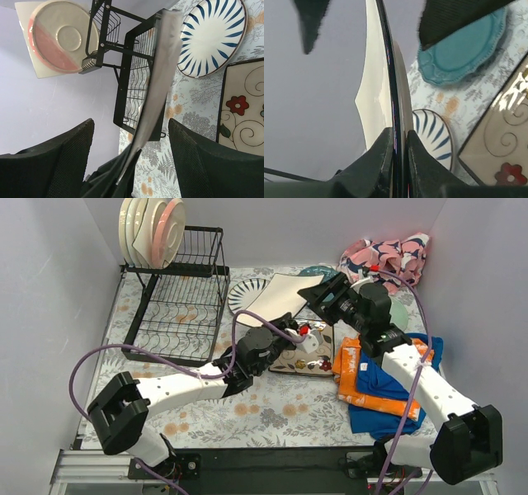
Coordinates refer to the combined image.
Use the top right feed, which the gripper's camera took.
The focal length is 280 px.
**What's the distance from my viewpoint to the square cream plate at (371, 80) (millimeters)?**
approx. 192 mm

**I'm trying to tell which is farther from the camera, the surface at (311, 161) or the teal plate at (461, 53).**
the surface at (311, 161)

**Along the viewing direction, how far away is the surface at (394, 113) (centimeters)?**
approx. 12.5 cm

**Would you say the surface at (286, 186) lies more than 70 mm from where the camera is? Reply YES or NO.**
NO

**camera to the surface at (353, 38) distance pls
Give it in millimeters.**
approx. 585 mm

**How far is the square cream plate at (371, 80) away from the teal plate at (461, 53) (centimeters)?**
approx. 33.9 cm

